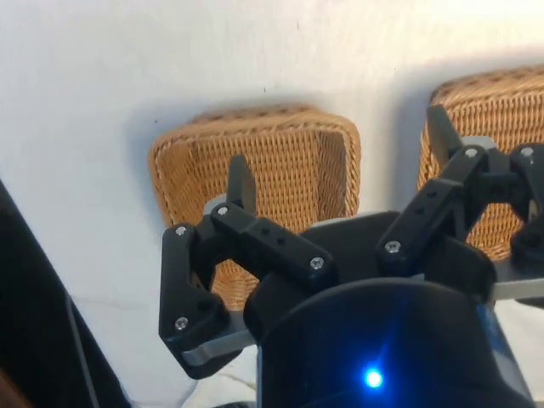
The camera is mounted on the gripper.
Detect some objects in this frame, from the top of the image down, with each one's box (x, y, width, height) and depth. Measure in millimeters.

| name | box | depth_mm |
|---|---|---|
| brown wicker basket | [418, 65, 126, 194] | 520 |
| brown wicker basket | [150, 106, 210, 203] | 554 |
| white cloth | [496, 301, 48, 100] | 805 |
| white cloth | [183, 346, 74, 62] | 878 |

